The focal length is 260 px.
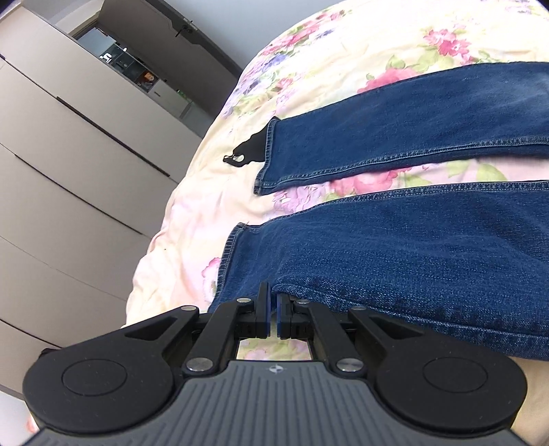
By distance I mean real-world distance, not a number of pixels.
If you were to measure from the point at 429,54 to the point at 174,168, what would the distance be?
162.2cm

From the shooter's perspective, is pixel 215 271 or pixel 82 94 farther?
pixel 82 94

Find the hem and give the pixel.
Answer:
(228, 254)

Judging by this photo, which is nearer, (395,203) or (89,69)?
(395,203)

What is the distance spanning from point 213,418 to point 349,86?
48.1cm

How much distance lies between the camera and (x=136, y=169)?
1.401 meters

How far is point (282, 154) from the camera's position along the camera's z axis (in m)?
0.421

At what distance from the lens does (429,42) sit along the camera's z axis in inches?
12.22

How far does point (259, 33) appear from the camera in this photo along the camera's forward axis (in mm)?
1767

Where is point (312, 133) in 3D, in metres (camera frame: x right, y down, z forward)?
(0.060, -0.157, 0.399)

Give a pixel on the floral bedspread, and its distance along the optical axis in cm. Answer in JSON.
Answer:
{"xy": [213, 206], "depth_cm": 45.7}

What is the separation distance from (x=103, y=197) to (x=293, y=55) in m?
1.259

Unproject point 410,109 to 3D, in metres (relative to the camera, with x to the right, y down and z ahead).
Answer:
(0.183, -0.161, 0.285)

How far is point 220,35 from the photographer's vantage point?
185.2 cm

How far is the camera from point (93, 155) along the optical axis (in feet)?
3.872

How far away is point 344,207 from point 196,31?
7.333ft

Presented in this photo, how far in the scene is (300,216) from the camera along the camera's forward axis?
315 mm

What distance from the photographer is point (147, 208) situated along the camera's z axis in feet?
4.780
